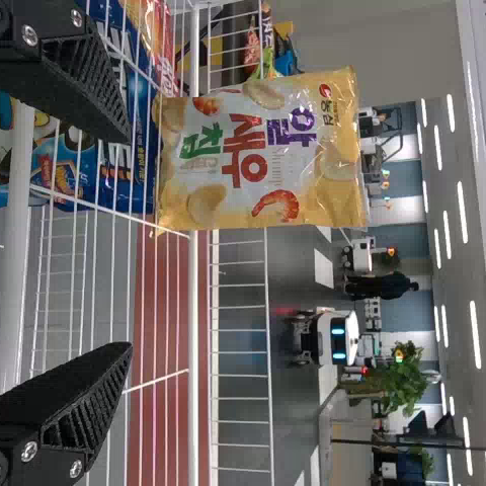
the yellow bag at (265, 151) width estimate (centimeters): 21.8
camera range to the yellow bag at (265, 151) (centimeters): 41.7
